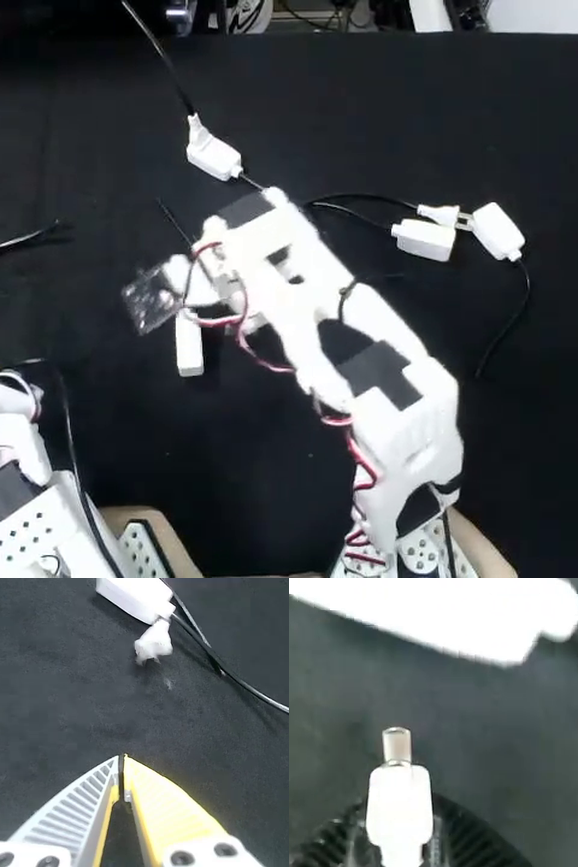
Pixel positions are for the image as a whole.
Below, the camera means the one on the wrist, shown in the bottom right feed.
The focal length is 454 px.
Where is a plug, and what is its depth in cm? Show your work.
Location: (397, 804)
Opposite edges: (365, 818), (432, 818)
Size in pixels = 432 - 365 = 67 px
True size ≈ 1.7 cm
Depth = focal length × true size / size in pixels = 454 × 1.7 / 67 = 11.5 cm
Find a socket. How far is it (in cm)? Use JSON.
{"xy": [424, 590], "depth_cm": 9.2}
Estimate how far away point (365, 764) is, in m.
0.14
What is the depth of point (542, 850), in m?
0.15
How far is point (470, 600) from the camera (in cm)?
9.3
